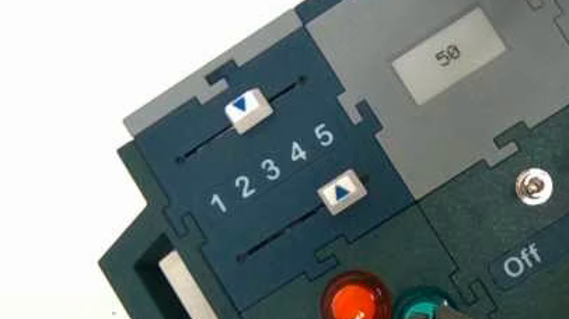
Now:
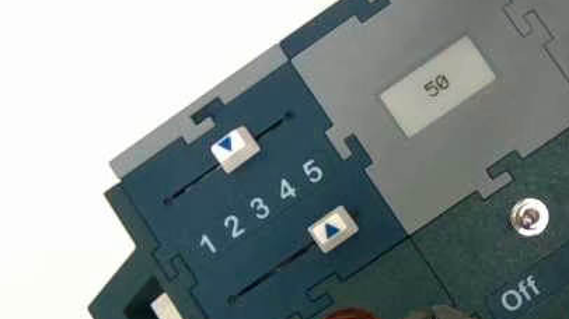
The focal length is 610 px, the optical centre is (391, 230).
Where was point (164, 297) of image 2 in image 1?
[174, 254]
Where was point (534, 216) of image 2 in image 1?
[539, 185]
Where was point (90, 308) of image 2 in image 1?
[100, 262]
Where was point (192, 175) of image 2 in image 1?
[205, 135]
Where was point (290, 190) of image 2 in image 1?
[301, 153]
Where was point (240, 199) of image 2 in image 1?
[251, 160]
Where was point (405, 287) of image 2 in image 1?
[411, 251]
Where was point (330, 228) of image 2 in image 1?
[339, 190]
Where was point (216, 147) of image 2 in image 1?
[230, 107]
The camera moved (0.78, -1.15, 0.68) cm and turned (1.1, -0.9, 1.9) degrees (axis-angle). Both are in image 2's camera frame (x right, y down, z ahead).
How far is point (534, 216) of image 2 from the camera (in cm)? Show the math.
Match in image 1: (539, 185)
Lens distortion: small
Without the rotation = (539, 185) rotated by (-1.1, 0.9, -1.9) degrees = (548, 192)
Shift in y = 192 − 216 = -24 px
Pixels from centre = 192 − 230 = -38 px
Depth = (focal length × move down − pixels from centre × move ahead) ÷ shift = (610 × (-1.15) − (-38) × 0.68) ÷ (-24) = (-701.5 − (-25.84)) ÷ (-24) = -675.66 ÷ (-24) = 28.2 cm
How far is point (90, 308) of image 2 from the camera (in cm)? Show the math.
Match in image 1: (100, 262)
Lens distortion: small
Without the rotation = (100, 262) rotated by (-1.1, 0.9, -1.9) degrees = (113, 283)
Shift in y = 283 − 308 = -25 px
Pixels from centre = 283 − 230 = 53 px
Depth = (focal length × move down − pixels from centre × move ahead) ÷ shift = (610 × (-1.15) − 53 × 0.68) ÷ (-25) = (-701.5 − 36.04) ÷ (-25) = -737.54 ÷ (-25) = 29.5 cm
